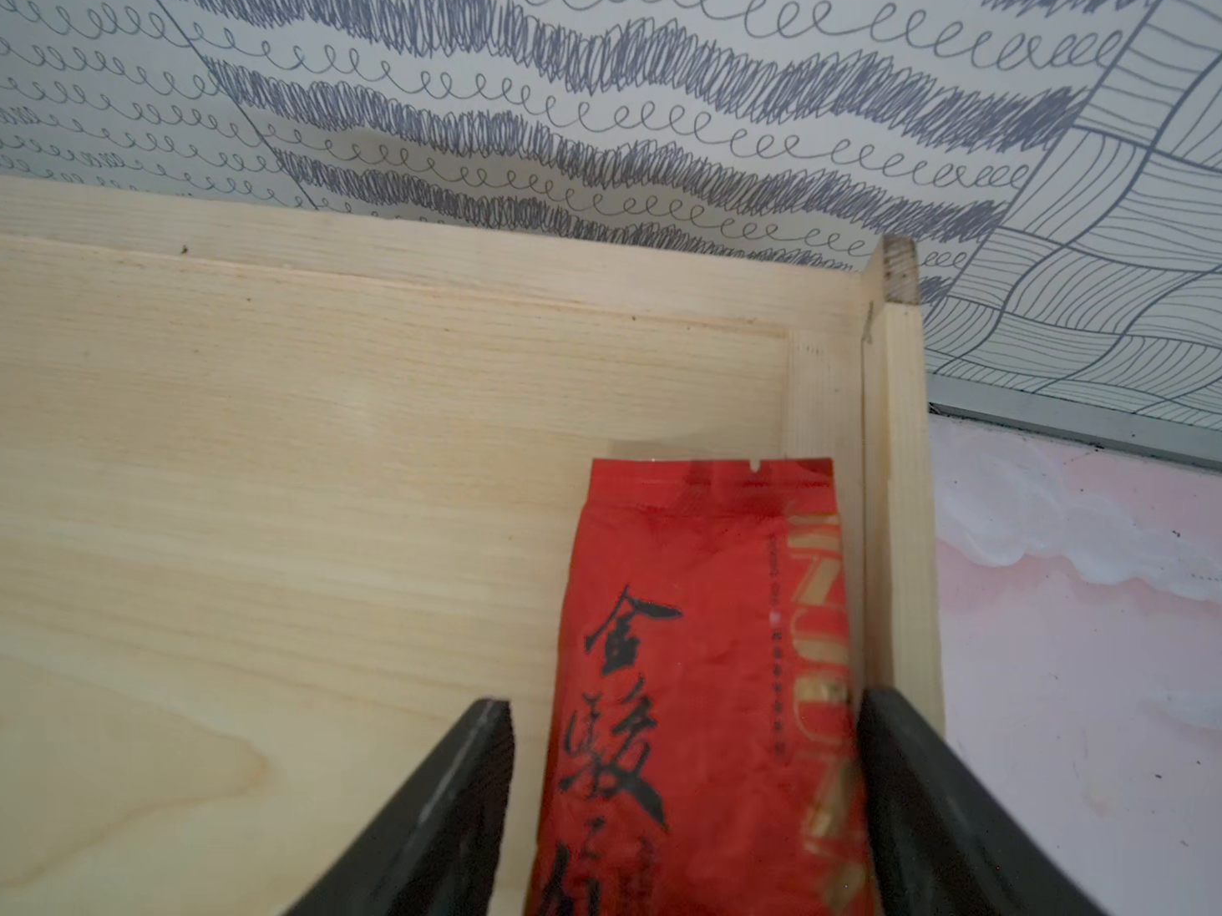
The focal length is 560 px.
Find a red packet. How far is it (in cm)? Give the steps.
Position in the image: (702, 775)
Edges: (556, 688), (849, 688)
Size in the image = 849 - 556 = 293 px
Actual size: about 4.9 cm
Distance = focal length * actual size / size in the image = 560 * 4.9 / 293 = 9.4 cm
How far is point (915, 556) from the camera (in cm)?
10.8
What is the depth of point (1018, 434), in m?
0.37
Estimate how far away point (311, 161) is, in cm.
34.3
